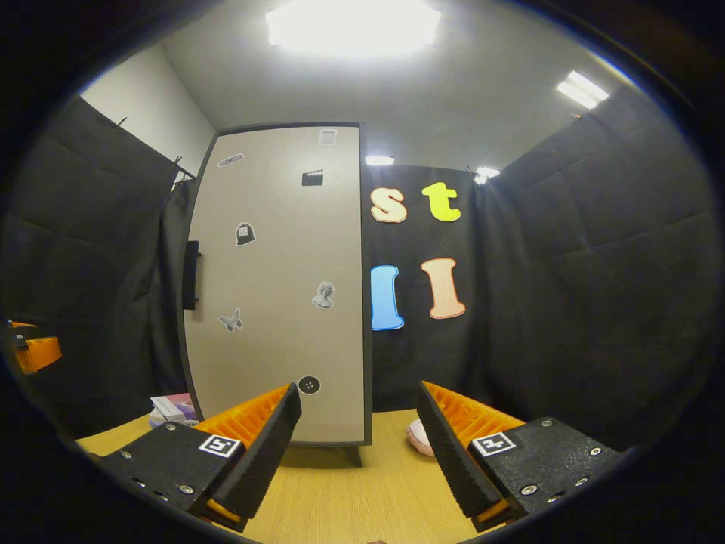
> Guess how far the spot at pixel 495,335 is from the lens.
0.816 meters
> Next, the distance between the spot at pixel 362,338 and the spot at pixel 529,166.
0.943 meters
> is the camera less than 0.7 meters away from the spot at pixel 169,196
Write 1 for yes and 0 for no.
0
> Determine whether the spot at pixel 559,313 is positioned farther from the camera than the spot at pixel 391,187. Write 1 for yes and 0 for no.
0
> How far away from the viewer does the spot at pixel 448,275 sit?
1.091 meters
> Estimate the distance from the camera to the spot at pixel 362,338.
0.417 meters
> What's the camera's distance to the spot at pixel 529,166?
0.699 meters
